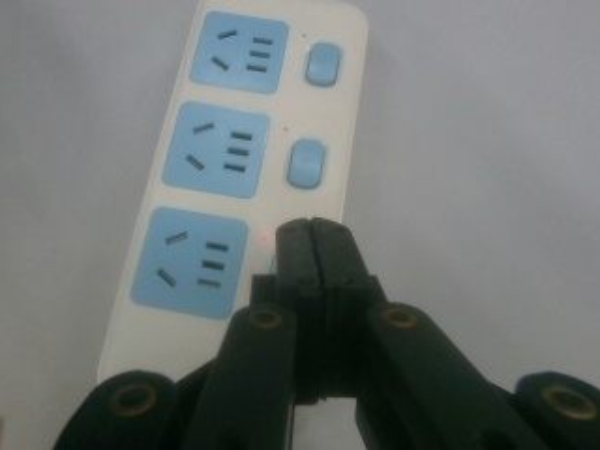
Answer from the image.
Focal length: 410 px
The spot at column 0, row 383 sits one hundred forty-six millimetres from the camera.
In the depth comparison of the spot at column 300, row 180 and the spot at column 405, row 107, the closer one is the spot at column 300, row 180.
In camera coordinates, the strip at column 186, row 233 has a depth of one hundred thirty-seven millimetres.
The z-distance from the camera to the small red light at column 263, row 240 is one hundred thirty-nine millimetres.
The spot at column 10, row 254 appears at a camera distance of one hundred fifty-eight millimetres.
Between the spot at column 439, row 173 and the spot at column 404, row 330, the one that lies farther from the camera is the spot at column 439, row 173.
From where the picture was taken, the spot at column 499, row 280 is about one hundred seventy-two millimetres away.
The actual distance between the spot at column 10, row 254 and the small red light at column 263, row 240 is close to one hundred eight millimetres.
